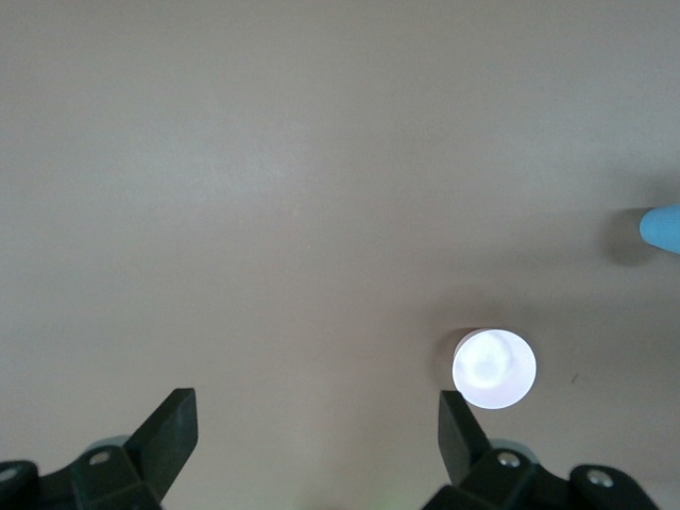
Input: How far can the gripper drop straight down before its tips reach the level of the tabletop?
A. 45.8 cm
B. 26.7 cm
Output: A. 45.8 cm
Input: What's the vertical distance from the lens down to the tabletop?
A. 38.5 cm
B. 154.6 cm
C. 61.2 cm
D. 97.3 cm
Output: C. 61.2 cm
